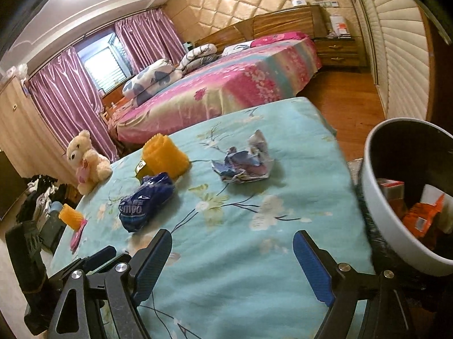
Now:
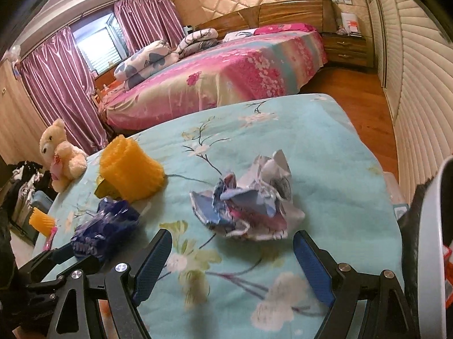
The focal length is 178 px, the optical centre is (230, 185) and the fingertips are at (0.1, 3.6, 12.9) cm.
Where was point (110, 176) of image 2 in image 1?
[151, 160]
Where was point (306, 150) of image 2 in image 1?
[282, 134]
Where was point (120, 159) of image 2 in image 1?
[159, 148]
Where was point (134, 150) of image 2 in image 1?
[169, 143]
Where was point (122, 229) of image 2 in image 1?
[163, 190]
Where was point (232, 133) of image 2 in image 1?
[234, 131]
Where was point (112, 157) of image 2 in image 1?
[153, 148]
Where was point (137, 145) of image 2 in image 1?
[171, 140]
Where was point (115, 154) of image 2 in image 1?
[155, 145]
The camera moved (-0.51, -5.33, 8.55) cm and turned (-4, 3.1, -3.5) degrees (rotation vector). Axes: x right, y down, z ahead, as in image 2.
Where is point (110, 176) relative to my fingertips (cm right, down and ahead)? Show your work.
In image 1: (151, 160)
Lens distortion: too large to triangulate
Estimated depth: about 15.6 cm
Right of the camera: about -12.8 cm
Down from the camera: about -1.0 cm
Offset = (right, down, depth) - fingertips = (-12.8, -1.0, 15.6) - (0.1, 3.6, 12.9) = (-12.9, -4.6, 2.7) cm
Between the fingers? no
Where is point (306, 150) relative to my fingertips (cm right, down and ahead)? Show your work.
In image 1: (282, 134)
Lens distortion: small
Corrected for the turn = (282, 134) rotated by (4, -3.1, 3.5) degrees = (276, 124)
Parallax in x = 276 - 306 = -30 px
Pixels from centre = 276 - 230 = 46 px
Depth = (focal length * move right - pixels from centre * move ahead) / parallax = (178 * (-0.51) - 46 * 8.55) / (-30) = (-90.78 - 393.3) / (-30) = -484.08 / (-30) = 16.1 cm
Right of the camera: about 7.5 cm
Down from the camera: about -3.5 cm
Offset = (right, down, depth) - fingertips = (7.5, -3.5, 16.1) - (0.1, 3.6, 12.9) = (7.4, -7.1, 3.2) cm
Between the fingers? no
